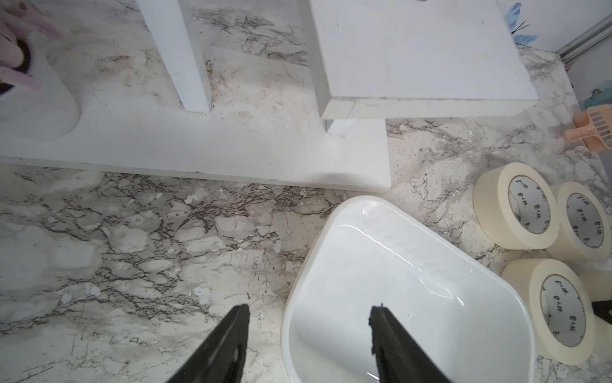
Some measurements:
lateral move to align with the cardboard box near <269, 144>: Not in the image.
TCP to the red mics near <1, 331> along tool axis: Not in this picture.
